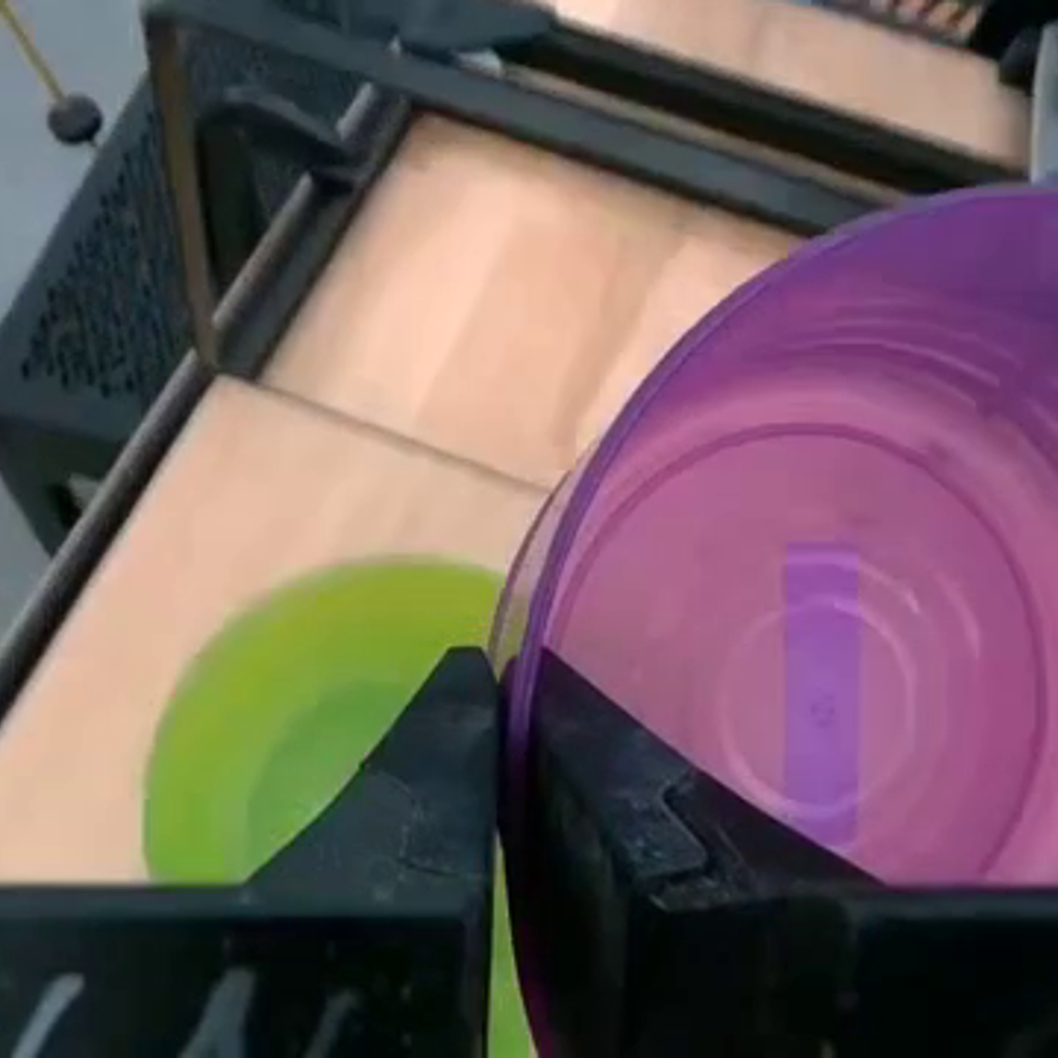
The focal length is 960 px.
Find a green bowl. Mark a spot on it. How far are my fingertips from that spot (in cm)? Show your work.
Where the fingertips would meet: pixel (507, 705), depth ≈ 11.0 cm
Green bowl: pixel (295, 736), depth ≈ 25.3 cm
Ahead = object depth − fingertip depth = 25.3 − 11.0 = 14.3 cm
Right of the fingertips ≈ -4.3 cm
Down from the fingertips ≈ 3.3 cm
Distance = √(ahead² + right² + down²) = √(14.3² + (-4.3)² + 3.3²) = 15.3 cm
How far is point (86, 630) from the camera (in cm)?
26.6
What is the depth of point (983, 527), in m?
0.147
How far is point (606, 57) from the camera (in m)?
0.448
